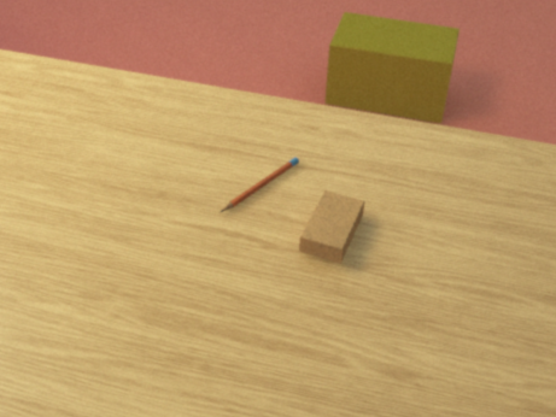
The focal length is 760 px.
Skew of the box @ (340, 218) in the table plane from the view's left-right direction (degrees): 69
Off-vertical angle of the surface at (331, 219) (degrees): 90
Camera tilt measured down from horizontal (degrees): 42
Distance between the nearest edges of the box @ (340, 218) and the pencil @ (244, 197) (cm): 6
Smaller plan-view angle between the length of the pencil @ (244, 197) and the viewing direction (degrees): 40
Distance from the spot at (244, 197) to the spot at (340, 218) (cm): 11
